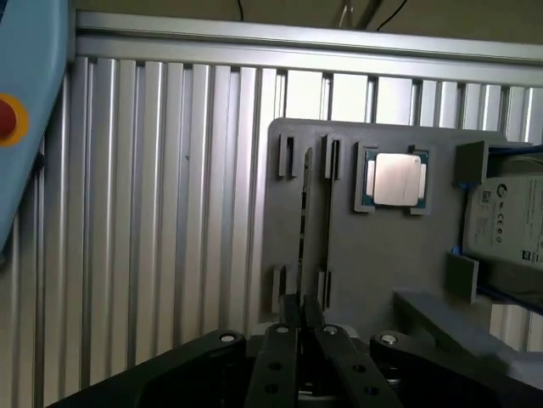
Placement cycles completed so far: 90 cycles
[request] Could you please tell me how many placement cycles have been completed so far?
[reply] 90 cycles
[request] Need to know the nearer one: the silver hard drive near (507, 228) or the processor chip near (395, 179).
[reply] The silver hard drive
[request] So how far away from us is pixel (381, 327) in this picture?
[reply] 29.4 centimeters
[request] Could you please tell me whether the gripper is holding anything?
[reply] The gripper does not appear to be holding any object.
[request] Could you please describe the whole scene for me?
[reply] The camera looks down on a ridged metal work surface with a grey fixture mounted on the right. The fixture carries a square metallic chip, some narrow upright slots and a silver, box-shaped device at the edge of the view. A light blue casing with a red and yellow button is at the left, and the dark gripper reaches in from the bottom.
[request] distance from camera to the grey holder plate near (381, 255)?
[reply] 29.0 centimeters
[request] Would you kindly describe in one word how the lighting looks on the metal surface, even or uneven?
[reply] Uneven
[request] What's the distance from my viewpoint to pixel (480, 24)?
[reply] 115.5 centimeters
